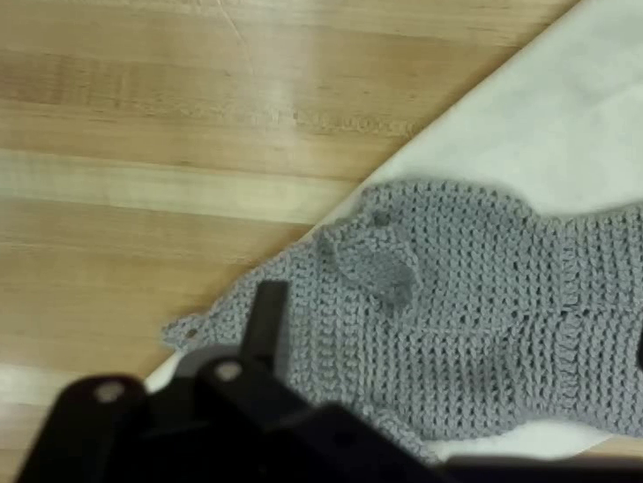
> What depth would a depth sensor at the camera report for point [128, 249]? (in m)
0.369 meters
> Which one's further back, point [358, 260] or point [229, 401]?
point [358, 260]
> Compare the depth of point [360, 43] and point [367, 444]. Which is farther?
point [360, 43]
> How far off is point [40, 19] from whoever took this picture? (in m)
0.334 meters
